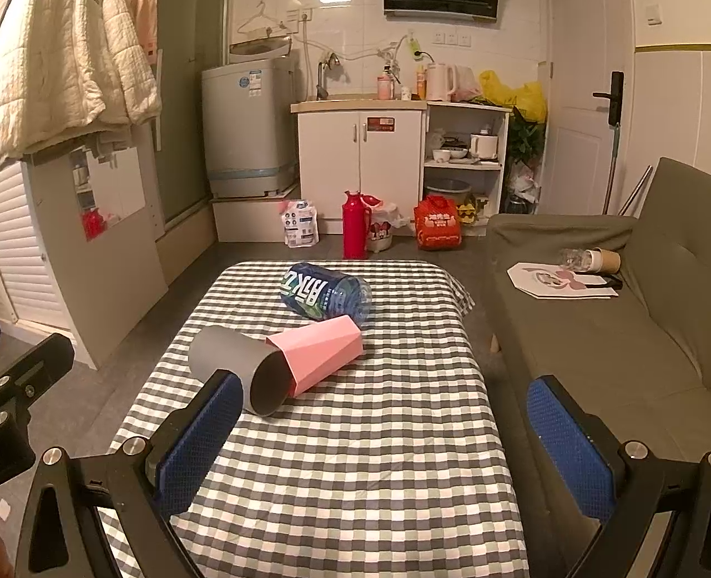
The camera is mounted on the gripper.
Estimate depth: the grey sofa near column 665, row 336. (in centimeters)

I'd say 64.6 cm.

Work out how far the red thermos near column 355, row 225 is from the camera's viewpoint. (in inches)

About 65.3 in from the camera.

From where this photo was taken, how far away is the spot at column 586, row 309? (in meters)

I'd say 0.788 m.

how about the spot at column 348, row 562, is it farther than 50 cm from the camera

Nope

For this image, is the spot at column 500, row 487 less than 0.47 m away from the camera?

Yep

